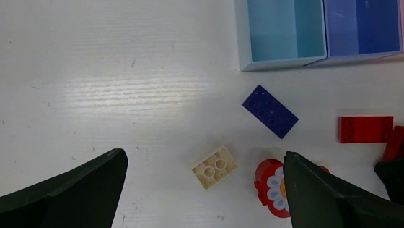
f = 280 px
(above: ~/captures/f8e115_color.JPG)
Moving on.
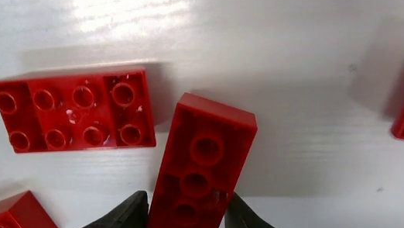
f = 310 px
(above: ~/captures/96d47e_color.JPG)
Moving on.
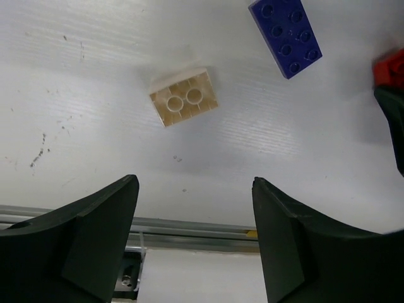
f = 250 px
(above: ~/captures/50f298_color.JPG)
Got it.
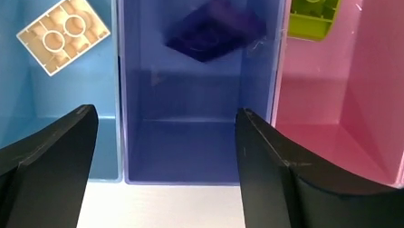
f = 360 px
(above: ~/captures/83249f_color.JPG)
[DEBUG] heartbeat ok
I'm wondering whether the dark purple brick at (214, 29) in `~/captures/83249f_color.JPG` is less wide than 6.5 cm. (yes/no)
yes

